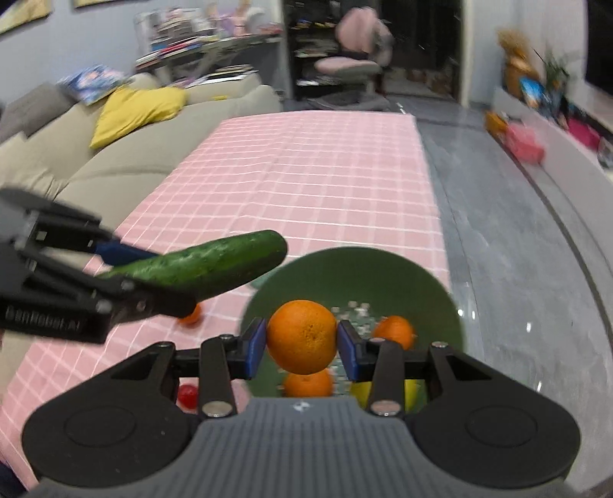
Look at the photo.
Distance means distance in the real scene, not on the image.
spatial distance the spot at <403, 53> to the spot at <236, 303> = 378.7 cm
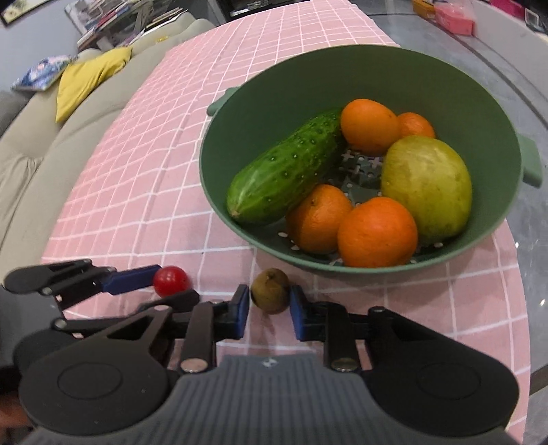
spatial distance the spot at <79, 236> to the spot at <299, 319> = 35.7 cm
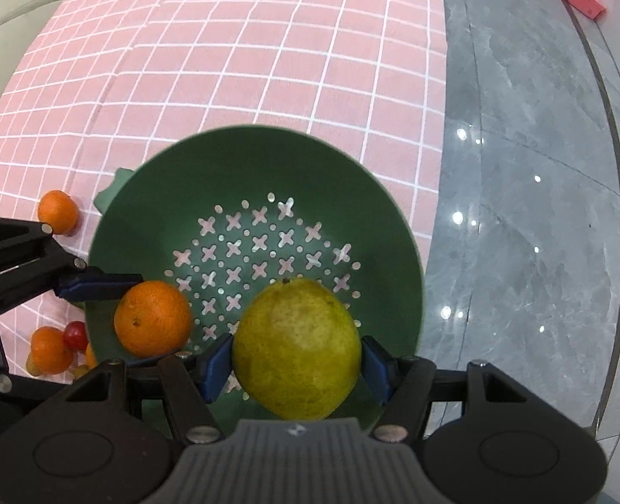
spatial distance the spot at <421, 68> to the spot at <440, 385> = 28.2 cm
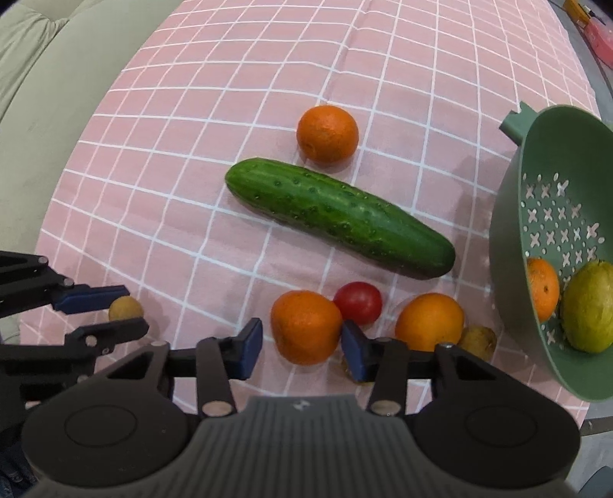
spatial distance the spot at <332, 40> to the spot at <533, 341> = 29.6 cm
